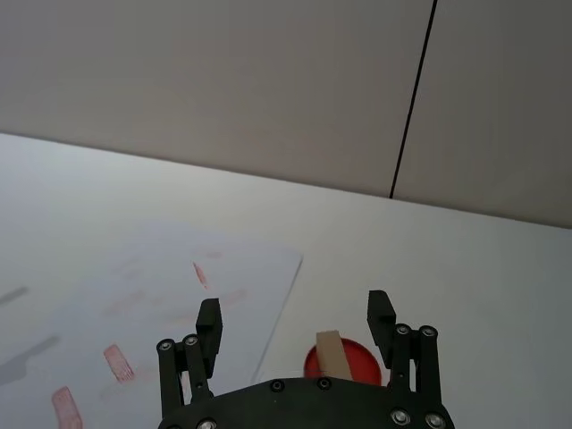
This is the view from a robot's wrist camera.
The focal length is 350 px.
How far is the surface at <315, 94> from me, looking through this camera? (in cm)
46.6 cm.
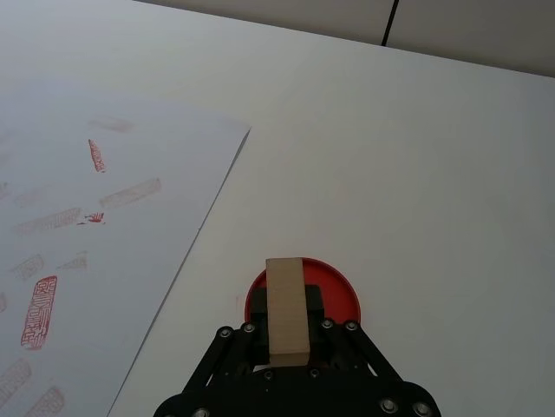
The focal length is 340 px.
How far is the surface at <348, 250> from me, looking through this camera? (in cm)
22.8 cm.
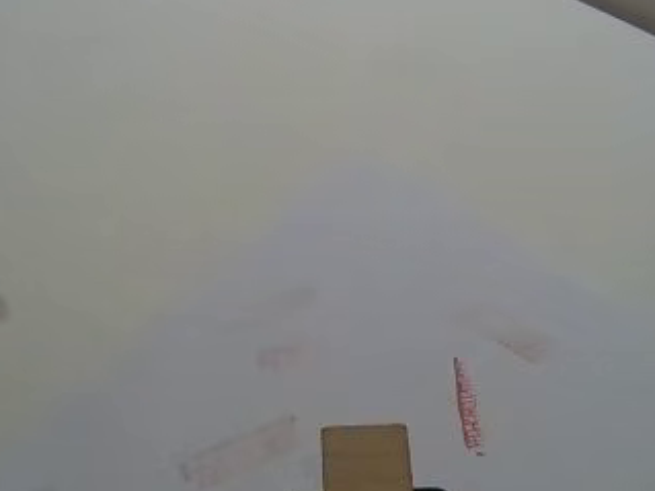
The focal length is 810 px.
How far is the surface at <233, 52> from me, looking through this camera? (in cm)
39.0 cm.
